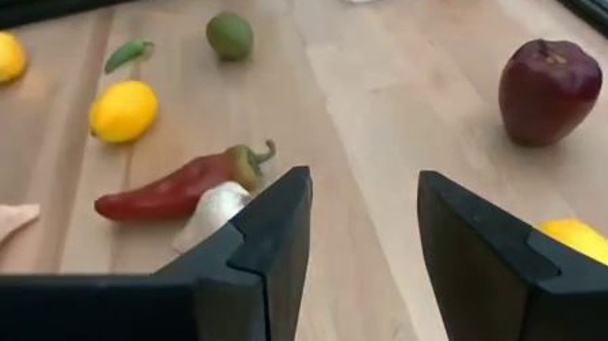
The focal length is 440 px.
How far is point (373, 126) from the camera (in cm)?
40.0
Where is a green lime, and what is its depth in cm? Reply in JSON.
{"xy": [230, 35], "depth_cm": 47.5}
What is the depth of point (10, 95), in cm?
49.8
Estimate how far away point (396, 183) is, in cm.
35.2
